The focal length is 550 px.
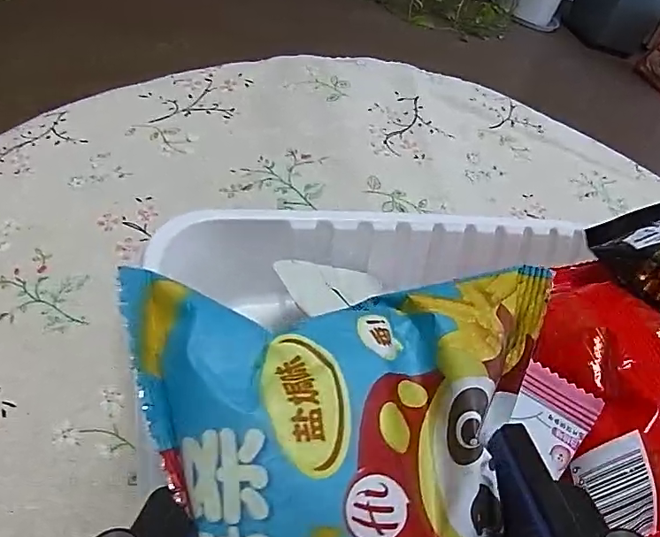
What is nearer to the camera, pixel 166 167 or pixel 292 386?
pixel 292 386

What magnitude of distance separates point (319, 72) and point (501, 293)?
0.26 m

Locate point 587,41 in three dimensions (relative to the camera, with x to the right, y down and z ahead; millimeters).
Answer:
(1114, -1026, 2077)

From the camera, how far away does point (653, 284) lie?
0.545ft

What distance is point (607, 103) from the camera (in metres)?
1.73

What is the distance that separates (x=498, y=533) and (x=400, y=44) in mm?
1678

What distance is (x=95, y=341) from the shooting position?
0.20m

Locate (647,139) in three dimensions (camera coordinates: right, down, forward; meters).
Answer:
(1.087, -0.465, 1.626)

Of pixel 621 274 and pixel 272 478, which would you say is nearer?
pixel 272 478

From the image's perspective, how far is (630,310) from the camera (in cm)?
15.8

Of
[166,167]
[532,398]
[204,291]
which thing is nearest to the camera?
[532,398]

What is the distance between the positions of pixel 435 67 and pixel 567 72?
62.9cm

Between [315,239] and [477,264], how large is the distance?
75 millimetres

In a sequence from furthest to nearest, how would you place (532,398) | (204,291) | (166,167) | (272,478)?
(166,167)
(204,291)
(532,398)
(272,478)

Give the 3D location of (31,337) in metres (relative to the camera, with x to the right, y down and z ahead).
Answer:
(-0.118, 0.025, 0.191)

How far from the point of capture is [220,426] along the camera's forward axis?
96 mm

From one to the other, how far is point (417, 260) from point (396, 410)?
0.439 feet

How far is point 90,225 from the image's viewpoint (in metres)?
0.23

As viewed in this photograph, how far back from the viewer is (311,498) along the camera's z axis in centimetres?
9.3

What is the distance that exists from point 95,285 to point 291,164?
0.401 feet

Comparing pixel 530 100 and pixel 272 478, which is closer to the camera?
pixel 272 478

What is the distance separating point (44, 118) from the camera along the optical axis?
280 millimetres

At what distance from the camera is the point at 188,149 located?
0.925 feet
